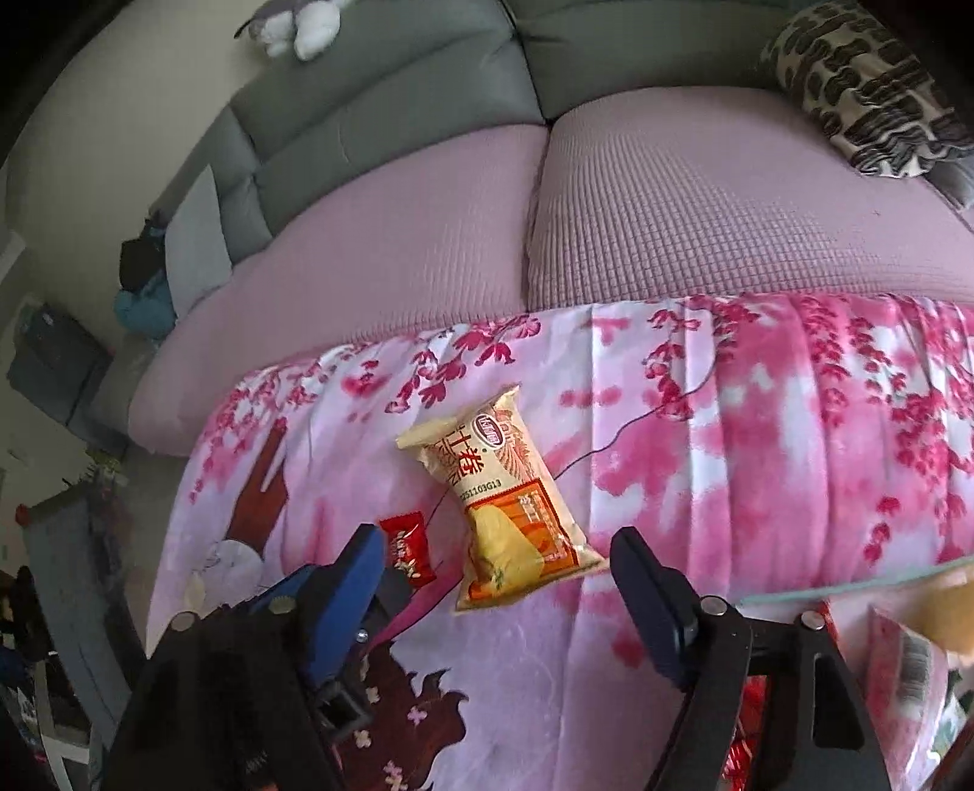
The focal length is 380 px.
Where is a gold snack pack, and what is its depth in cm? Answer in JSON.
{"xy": [508, 504], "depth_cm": 14.6}
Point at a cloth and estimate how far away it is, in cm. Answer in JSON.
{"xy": [761, 439], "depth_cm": 13.6}
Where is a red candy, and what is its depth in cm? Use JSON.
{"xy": [407, 544], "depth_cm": 17.4}
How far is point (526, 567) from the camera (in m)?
0.137
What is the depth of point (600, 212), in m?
0.265
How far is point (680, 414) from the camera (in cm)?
16.1
